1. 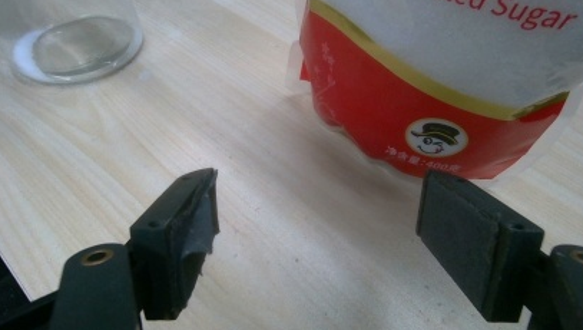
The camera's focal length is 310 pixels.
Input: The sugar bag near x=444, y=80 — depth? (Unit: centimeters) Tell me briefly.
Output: Estimated at 10.0 cm.
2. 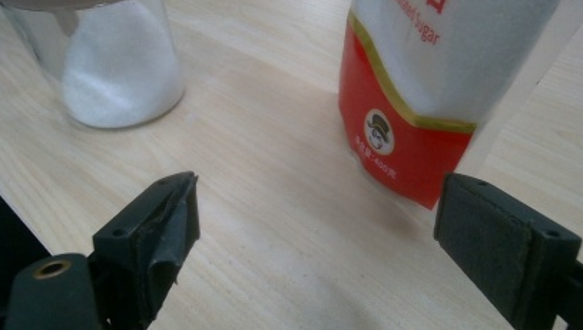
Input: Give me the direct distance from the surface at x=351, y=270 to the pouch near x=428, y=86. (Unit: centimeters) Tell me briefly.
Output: About 8.6 cm, straight-line.
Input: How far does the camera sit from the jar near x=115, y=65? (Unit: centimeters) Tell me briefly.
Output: About 16.9 cm from the camera.
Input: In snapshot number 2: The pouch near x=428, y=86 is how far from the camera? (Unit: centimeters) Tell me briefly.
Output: Somewhere near 11.6 cm.
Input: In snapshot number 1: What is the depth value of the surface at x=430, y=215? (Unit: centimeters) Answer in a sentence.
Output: Its depth is about 9.3 cm.
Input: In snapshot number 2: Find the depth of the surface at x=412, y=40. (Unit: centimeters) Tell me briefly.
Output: Looks like 12.0 cm.
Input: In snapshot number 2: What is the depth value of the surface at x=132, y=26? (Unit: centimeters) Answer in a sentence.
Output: It's about 16.1 cm away.
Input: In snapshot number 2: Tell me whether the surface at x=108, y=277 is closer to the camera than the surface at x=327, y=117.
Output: yes
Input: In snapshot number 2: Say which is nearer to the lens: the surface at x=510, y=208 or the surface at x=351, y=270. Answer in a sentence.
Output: That would be the surface at x=510, y=208.
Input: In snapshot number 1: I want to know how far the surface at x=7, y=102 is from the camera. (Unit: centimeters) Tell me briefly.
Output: Around 17.8 cm.
